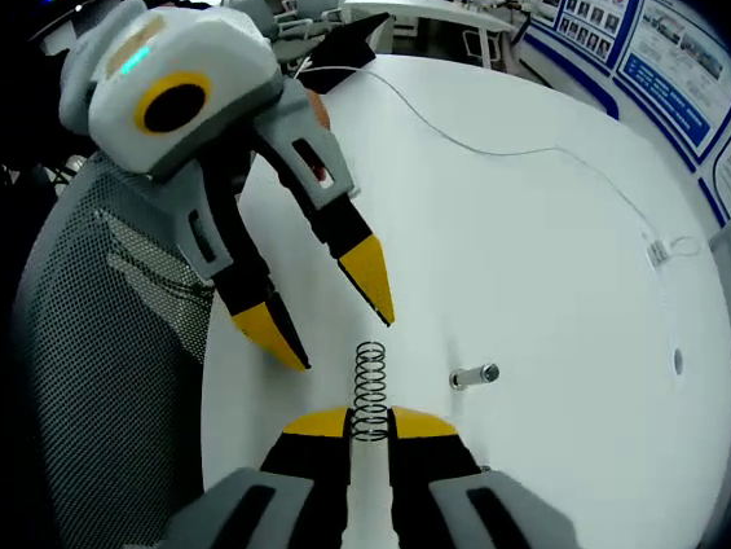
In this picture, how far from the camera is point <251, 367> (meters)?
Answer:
0.194 meters
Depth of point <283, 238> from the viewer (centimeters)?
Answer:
24.6 centimeters
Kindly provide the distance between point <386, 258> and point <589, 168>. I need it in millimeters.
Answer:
402 millimeters
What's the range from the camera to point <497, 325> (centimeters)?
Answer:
21.0 centimeters
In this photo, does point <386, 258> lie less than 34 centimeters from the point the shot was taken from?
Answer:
Yes
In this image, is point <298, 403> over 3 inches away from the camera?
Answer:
Yes
